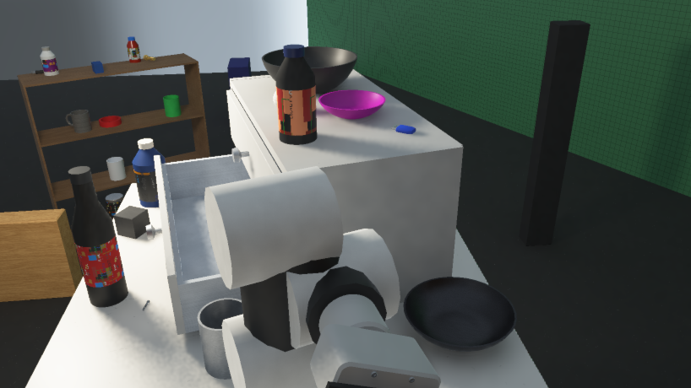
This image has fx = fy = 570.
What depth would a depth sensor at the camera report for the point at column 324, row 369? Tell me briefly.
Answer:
Maybe 0.46 m.
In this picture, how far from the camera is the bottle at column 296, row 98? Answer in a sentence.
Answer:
The camera is 0.81 m from the bottle at column 296, row 98.
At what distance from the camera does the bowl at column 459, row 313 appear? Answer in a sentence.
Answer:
The depth is 0.89 m.
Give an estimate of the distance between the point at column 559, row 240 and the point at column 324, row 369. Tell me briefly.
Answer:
Looks like 2.39 m.
